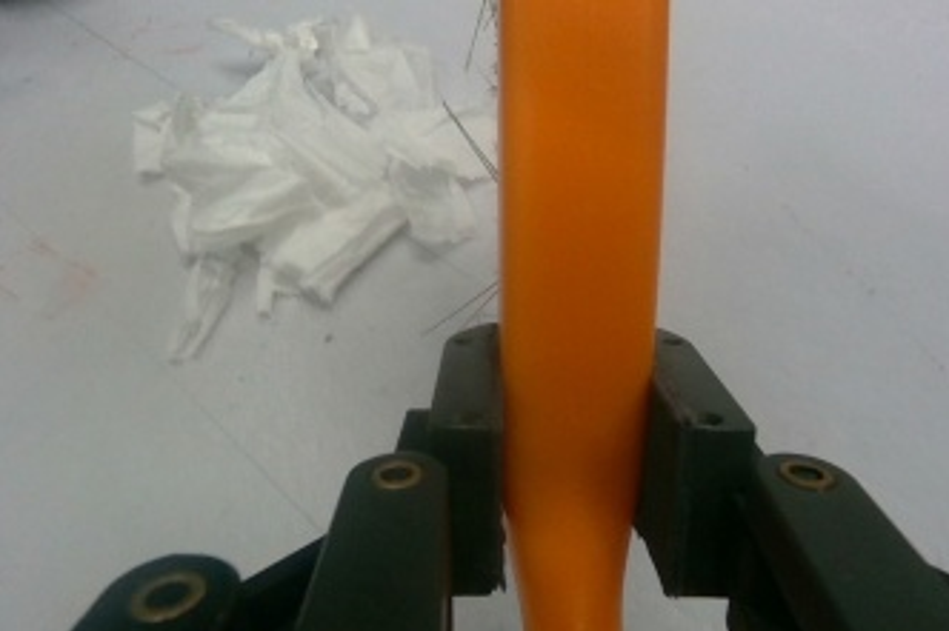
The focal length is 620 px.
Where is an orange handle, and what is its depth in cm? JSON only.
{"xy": [581, 47], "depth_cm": 7.7}
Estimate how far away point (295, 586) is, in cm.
6.6
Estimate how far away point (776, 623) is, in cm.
6.7
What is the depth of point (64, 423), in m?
0.208
